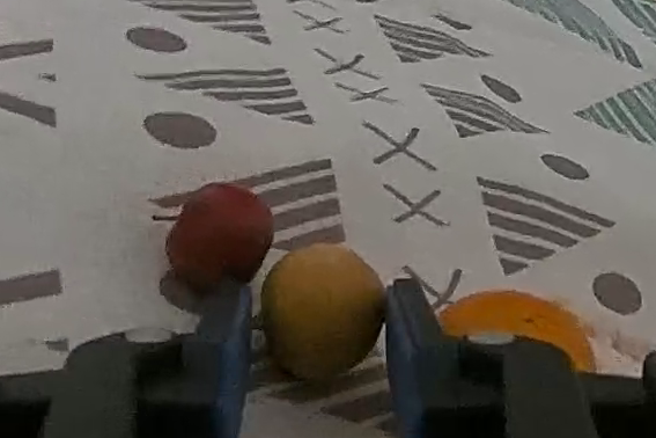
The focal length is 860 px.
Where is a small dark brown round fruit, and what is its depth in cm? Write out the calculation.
Location: (218, 240)
Endpoints: (193, 289), (247, 190)
Size in pixels = sqrt((247 - 193)^2 + (289 - 190)^2) = 113 px
Physical size ≈ 2.4 cm
Distance from the camera = focal length * physical size / size in pixels = 860 * 2.4 / 113 = 18.3 cm
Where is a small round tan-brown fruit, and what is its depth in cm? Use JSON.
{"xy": [321, 297], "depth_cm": 15.2}
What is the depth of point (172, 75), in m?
0.24
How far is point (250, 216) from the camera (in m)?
0.18
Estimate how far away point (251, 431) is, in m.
0.15
